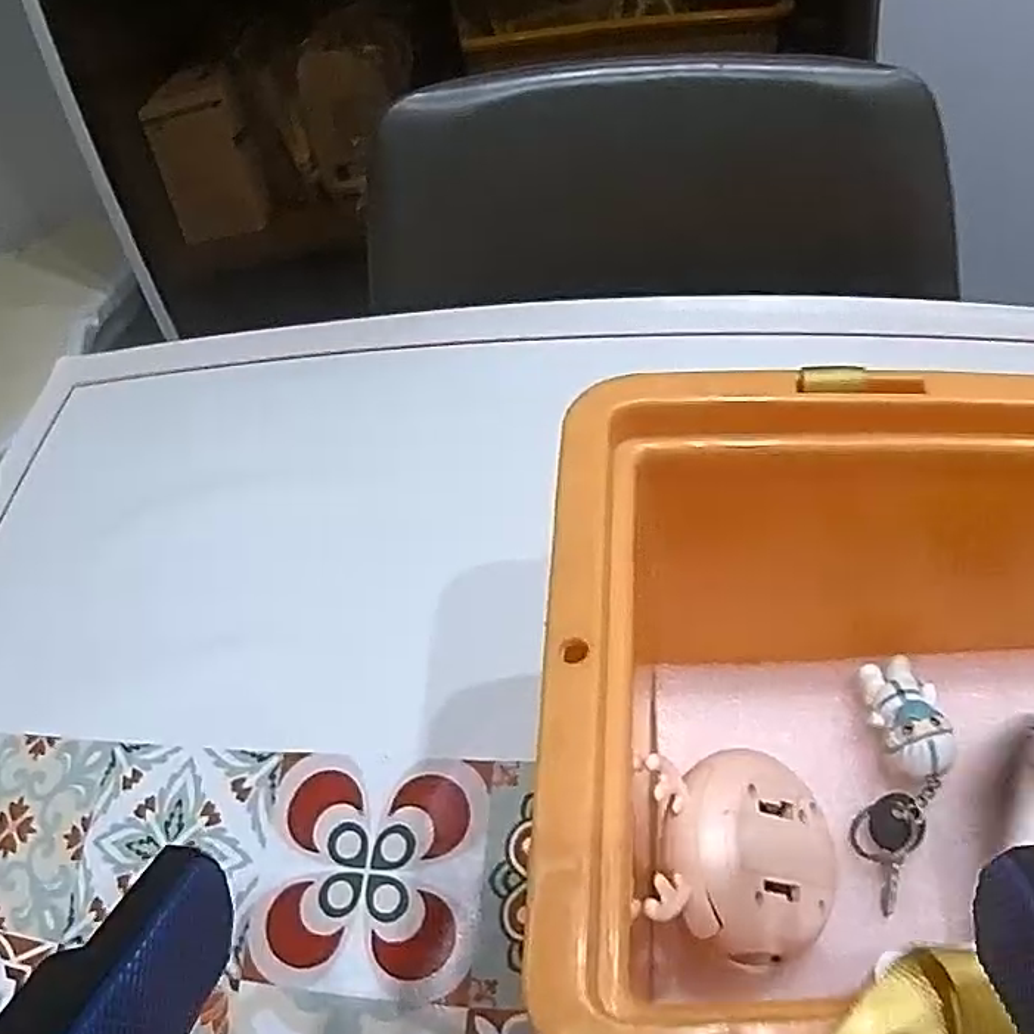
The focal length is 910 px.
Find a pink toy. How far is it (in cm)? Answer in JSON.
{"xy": [741, 848], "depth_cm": 25.5}
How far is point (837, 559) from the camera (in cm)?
30.3
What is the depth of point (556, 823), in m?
0.187
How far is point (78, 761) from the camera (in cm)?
36.9
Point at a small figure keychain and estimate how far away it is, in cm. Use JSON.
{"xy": [921, 742], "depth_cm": 30.3}
